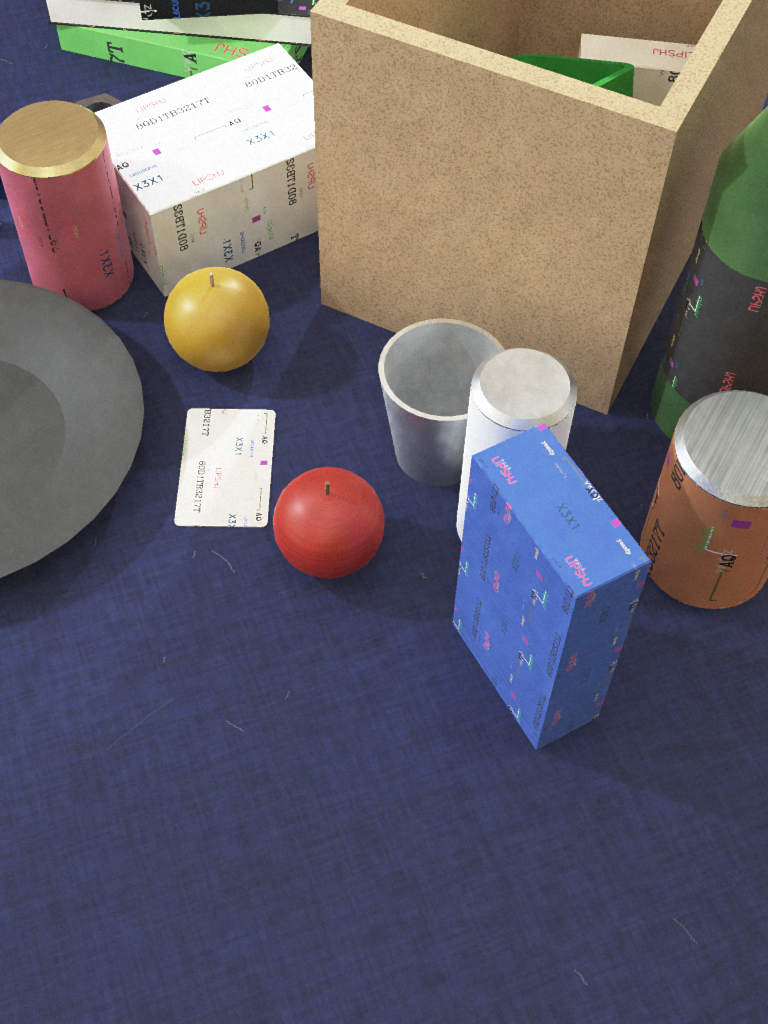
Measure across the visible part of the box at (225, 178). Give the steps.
Physical size: about 12.5 cm
Opposite edges: (188, 77), (255, 256)
Apparent size = sqrt((255 - 188)^2 + (256 - 77)^2) = 191 px
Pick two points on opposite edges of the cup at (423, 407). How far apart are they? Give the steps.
Physical size: about 9.4 cm
Opposite edges: (403, 470), (452, 319)
Apparent size = sqrt((452 - 403)^2 + (470 - 319)^2) = 159 px
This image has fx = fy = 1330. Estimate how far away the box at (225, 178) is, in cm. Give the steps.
Distance from the camera = focal length * physical size / apparent size = 1330 * 12.5 / 191 = 87.0 cm
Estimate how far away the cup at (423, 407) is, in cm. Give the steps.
Distance from the camera = focal length * physical size / apparent size = 1330 * 9.4 / 159 = 78.6 cm
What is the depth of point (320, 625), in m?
0.735
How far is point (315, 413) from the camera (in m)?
0.818
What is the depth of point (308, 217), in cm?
88.9
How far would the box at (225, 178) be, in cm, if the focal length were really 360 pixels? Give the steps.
Distance from the camera = focal length * physical size / apparent size = 360 * 12.5 / 191 = 23.6 cm
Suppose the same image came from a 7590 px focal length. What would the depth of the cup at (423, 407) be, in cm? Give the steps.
Distance from the camera = focal length * physical size / apparent size = 7590 * 9.4 / 159 = 448.7 cm
